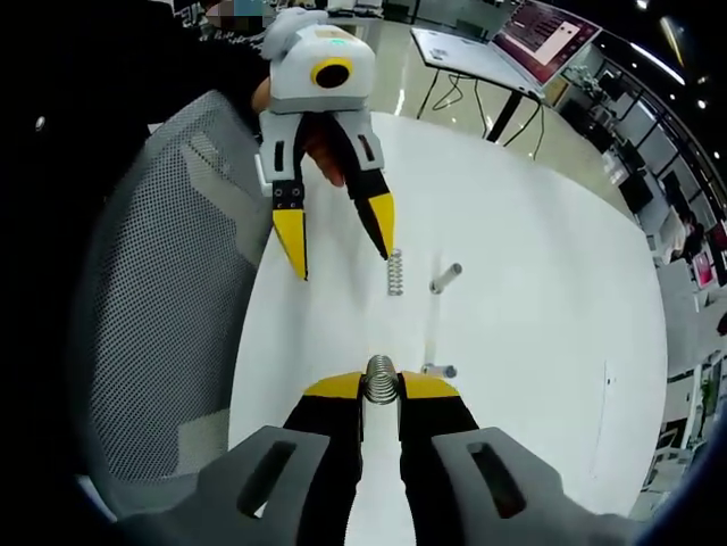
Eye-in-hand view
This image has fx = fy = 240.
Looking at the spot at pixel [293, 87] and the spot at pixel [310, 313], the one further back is the spot at pixel [310, 313].
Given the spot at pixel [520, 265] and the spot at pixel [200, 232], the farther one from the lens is the spot at pixel [520, 265].
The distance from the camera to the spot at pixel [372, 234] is 18.8 centimeters.
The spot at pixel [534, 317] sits 27.4 centimeters from the camera.
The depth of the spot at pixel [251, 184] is 25.9 centimeters.
